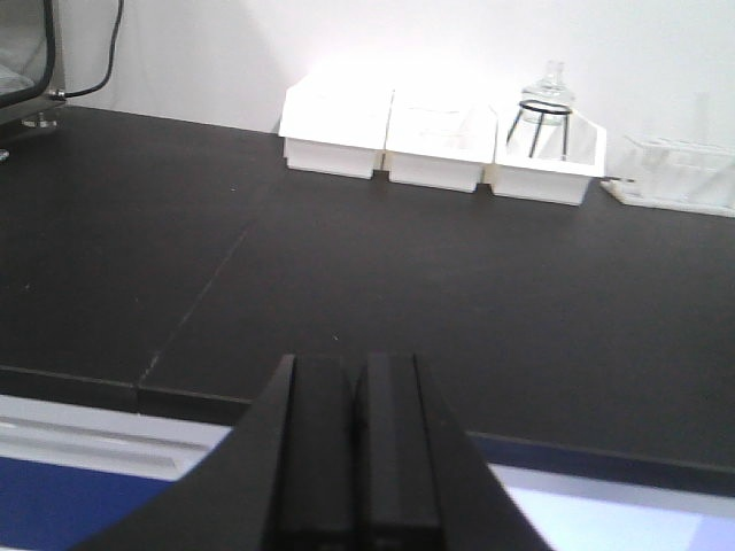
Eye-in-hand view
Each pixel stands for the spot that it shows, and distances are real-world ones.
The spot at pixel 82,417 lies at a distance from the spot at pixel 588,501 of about 366 millimeters.
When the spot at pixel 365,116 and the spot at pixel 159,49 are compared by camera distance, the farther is the spot at pixel 159,49.
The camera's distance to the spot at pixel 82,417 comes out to 410 millimeters.
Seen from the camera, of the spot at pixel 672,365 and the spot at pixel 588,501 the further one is the spot at pixel 672,365.
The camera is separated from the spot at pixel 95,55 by 1031 millimeters.
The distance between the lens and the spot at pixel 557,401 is 428 millimeters.
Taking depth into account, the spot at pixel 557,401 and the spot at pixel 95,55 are 975 millimeters apart.
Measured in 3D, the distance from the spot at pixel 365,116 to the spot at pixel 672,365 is 538 millimeters.
